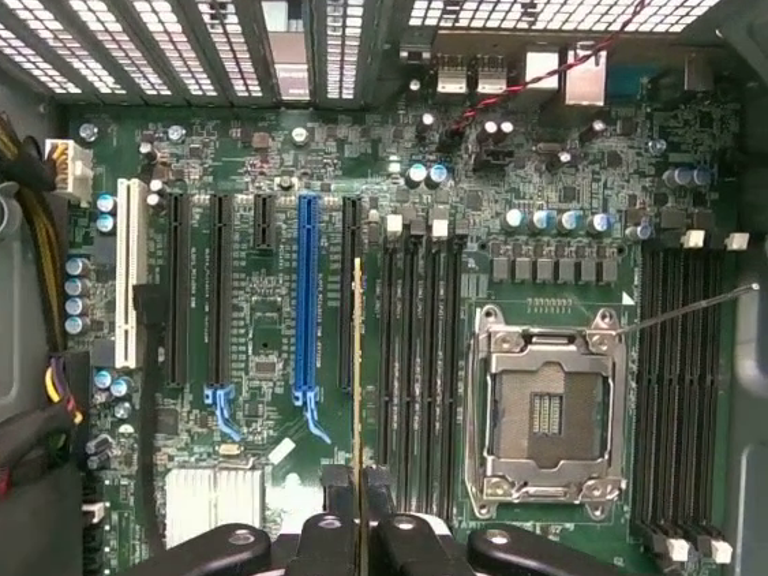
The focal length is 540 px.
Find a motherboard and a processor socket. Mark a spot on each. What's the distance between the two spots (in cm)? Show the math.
Motherboard: at (508, 242), depth: about 25.8 cm
Processor socket: at (554, 419), depth: about 25.9 cm
Difference across the image: about 8.9 cm
Depth difference = 25.9 - 25.8 = 0.1 cm
Total distance = sqrt(difference across the image^2 + depth difference^2) = sqrt(8.9^2 + 0.1^2) = 8.9 cm
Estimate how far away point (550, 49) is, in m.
0.227
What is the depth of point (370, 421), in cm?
26.0
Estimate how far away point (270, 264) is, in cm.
25.8
